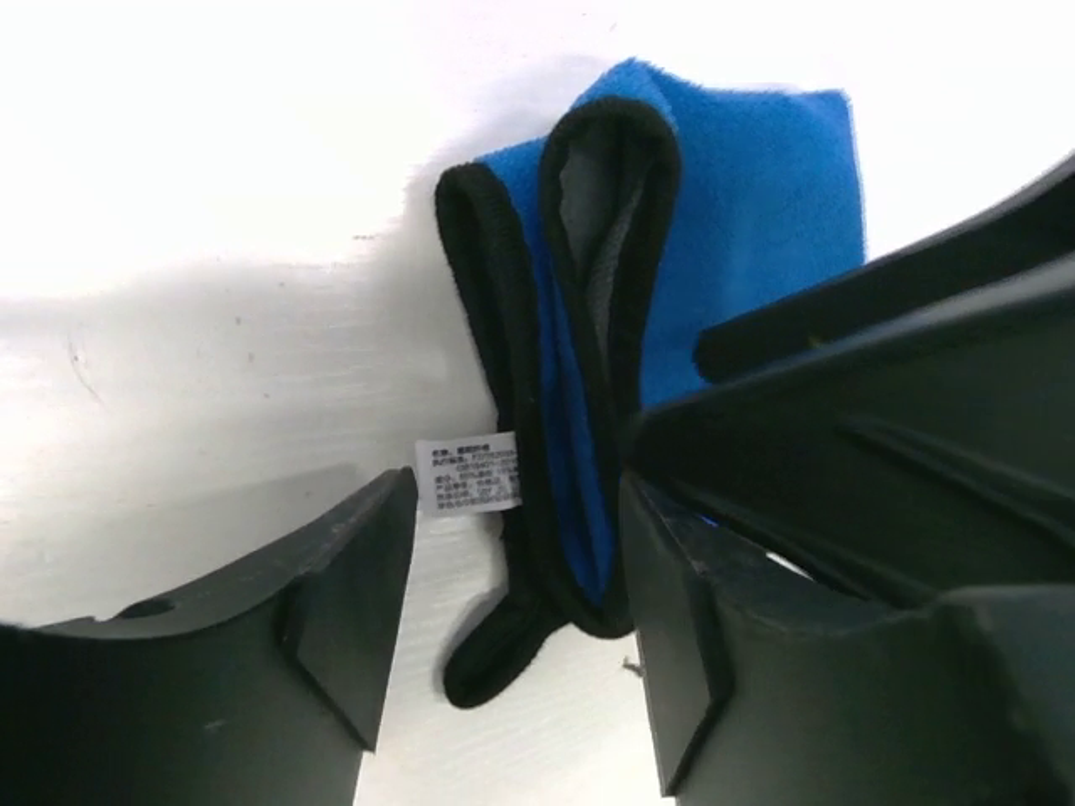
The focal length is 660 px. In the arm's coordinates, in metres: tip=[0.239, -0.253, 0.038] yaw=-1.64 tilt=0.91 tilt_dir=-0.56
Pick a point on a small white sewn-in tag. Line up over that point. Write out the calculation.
Small white sewn-in tag: at (467, 474)
Spot straight below the gripper: (471, 465)
Gap right in the image ~ -0.001 m
Gap up in the image ~ -0.002 m
Image right, in the arm's axes = (cos(yaw), sin(yaw)) = (cos(-1.64), sin(-1.64)) = (-0.069, -0.998)
Image up, in the arm's axes = (-sin(yaw), cos(yaw)) = (0.998, -0.069)
Move = gap right * image right + gap up * image up = -0.001 * (-0.069, -0.998) + (-0.002) * (0.998, -0.069) = (-0.002, 0.001) m
Goal = tip + move = (0.239, -0.253) + (-0.002, 0.001) = (0.237, -0.252) m
Length of the move = sqrt((-0.002)**2 + 0.001**2) = 0.002 m
Lined up already (within 0.02 m)? 0.002 < 0.02, so yes
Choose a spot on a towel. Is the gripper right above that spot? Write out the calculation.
Towel: at (707, 185)
Spot straight below the gripper: (471, 465)
Gap right in the image ~ 0.061 m
Gap up in the image ~ 0.073 m
Image right, in the arm's axes = (cos(yaw), sin(yaw)) = (cos(-1.64), sin(-1.64)) = (-0.069, -0.998)
Image up, in the arm's axes = (-sin(yaw), cos(yaw)) = (0.998, -0.069)
Move = gap right * image right + gap up * image up = 0.061 * (-0.069, -0.998) + 0.073 * (0.998, -0.069) = (0.069, -0.066) m
Goal = tip + move = (0.239, -0.253) + (0.069, -0.066) = (0.308, -0.319) m
Length of the move = sqrt(0.069**2 + (-0.066)**2) = 0.095 m
Lined up (within 0.02 m)? 0.095 >= 0.02, so no
